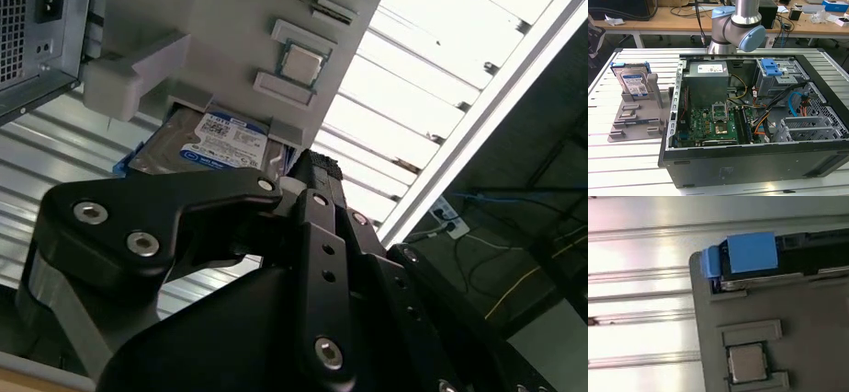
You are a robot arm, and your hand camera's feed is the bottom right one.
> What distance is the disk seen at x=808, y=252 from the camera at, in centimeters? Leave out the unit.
22.2
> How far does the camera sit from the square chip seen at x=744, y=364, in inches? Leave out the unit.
14.1
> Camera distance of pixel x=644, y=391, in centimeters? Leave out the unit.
37.8
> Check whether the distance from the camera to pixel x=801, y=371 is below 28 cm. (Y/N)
N
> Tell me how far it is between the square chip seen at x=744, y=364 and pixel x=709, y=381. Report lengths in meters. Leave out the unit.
0.037
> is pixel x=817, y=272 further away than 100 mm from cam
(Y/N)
Y
